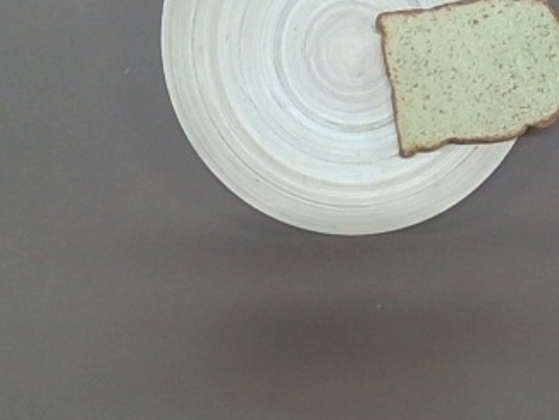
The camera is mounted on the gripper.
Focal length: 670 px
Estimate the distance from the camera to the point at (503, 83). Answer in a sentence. It's about 19.2 inches away.
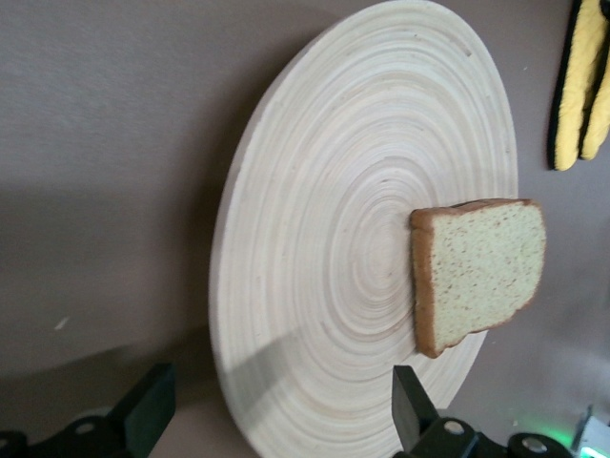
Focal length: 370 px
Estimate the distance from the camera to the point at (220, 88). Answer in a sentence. It's about 6.8 inches away.
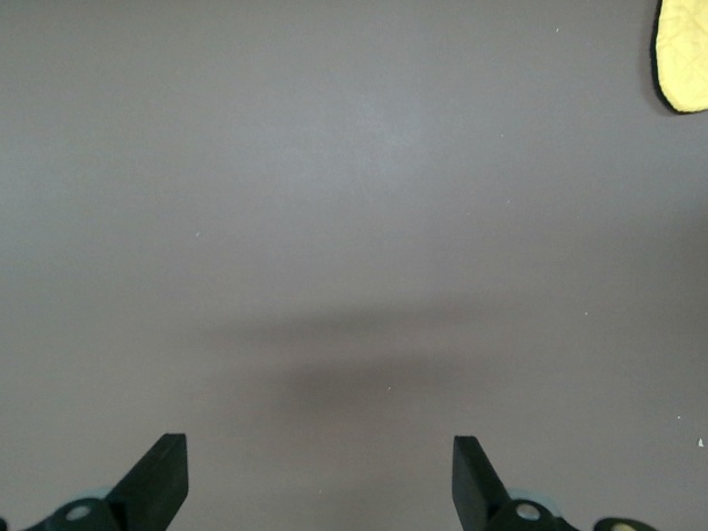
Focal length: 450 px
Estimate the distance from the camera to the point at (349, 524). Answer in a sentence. It's about 22.4 inches away.
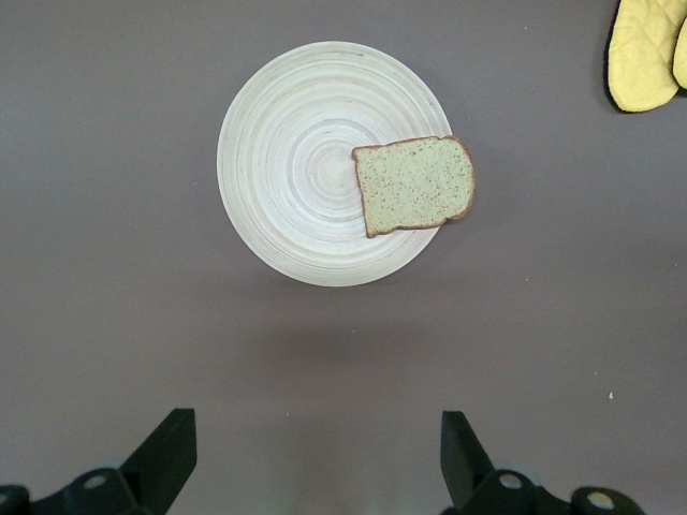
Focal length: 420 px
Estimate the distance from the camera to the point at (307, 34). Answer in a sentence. It's about 20.6 inches away.
